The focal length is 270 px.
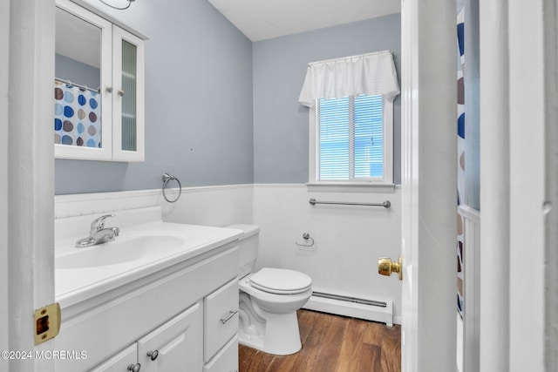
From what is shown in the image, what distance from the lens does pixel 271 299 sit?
67.4 inches

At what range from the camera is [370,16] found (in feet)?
7.29

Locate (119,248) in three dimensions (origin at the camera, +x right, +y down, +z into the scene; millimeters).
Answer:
(-671, 265, 1150)

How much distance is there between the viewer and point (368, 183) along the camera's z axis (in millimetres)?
2271

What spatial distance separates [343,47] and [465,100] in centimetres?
212

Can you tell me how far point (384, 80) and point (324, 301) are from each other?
1.87m

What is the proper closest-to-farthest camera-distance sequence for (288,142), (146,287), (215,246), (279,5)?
(146,287) → (215,246) → (279,5) → (288,142)

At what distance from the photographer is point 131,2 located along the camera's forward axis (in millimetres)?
1353

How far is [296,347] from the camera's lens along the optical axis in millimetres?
1793

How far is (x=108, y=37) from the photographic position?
4.09 ft

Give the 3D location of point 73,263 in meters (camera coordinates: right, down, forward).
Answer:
(-0.73, 0.28, 0.97)

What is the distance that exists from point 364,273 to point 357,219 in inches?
18.1

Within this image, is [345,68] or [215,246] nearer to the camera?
[215,246]

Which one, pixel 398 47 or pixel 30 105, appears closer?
pixel 30 105

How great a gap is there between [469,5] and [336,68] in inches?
79.4

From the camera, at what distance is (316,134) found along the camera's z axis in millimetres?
2457

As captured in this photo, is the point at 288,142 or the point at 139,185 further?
the point at 288,142

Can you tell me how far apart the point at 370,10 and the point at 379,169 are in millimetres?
1261

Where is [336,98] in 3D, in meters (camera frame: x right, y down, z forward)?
(0.51, -0.77, 2.41)

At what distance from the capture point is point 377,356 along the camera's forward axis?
174 cm

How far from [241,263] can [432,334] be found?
174cm

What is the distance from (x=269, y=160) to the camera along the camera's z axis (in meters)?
2.63

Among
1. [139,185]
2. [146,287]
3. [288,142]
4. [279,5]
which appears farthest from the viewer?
[288,142]
